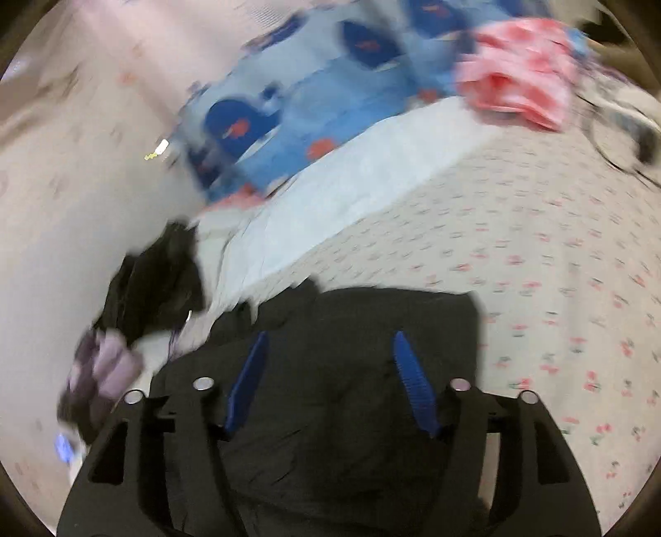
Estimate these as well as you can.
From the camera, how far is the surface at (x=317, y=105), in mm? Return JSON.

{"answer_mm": 655}

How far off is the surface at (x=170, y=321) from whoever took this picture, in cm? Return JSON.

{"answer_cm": 61.5}

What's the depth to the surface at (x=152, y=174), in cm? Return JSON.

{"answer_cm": 89.9}

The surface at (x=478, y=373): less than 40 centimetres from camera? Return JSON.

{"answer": true}

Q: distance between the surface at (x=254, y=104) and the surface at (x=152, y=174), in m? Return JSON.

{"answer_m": 0.632}

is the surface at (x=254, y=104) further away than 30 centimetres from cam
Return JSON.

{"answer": true}

